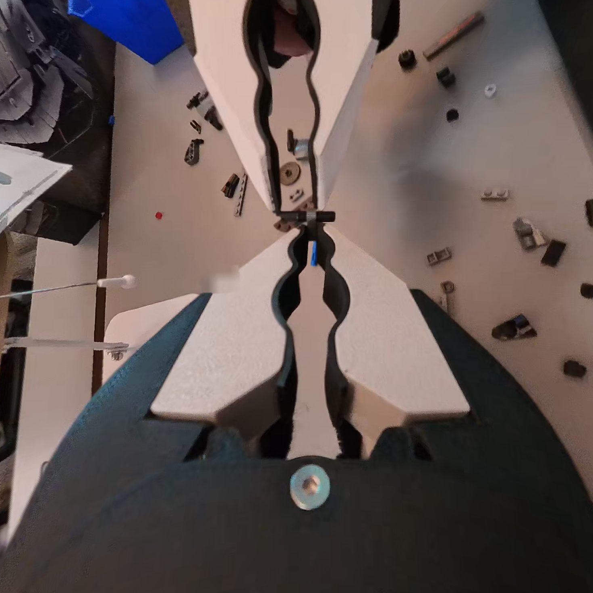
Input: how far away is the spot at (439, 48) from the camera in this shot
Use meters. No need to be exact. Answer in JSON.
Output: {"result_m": 0.24}
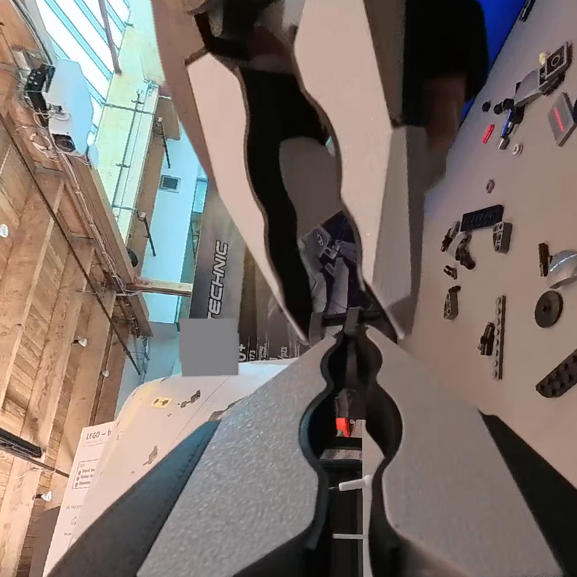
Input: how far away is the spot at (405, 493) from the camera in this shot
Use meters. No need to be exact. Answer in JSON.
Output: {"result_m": 0.07}
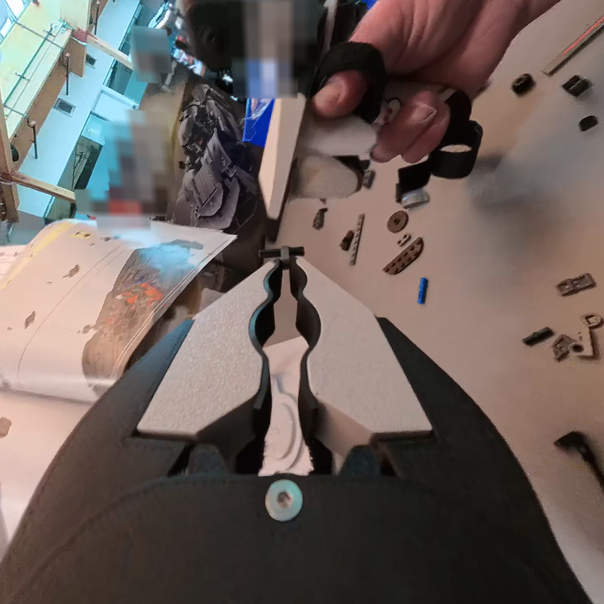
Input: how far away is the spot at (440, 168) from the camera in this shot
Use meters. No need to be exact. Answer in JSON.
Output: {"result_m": 0.22}
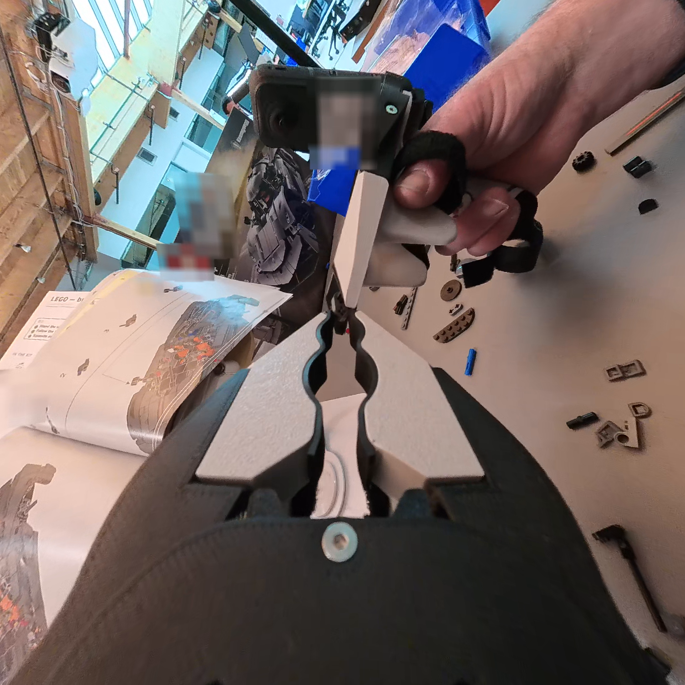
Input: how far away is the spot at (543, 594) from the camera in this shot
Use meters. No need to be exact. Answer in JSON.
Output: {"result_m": 0.04}
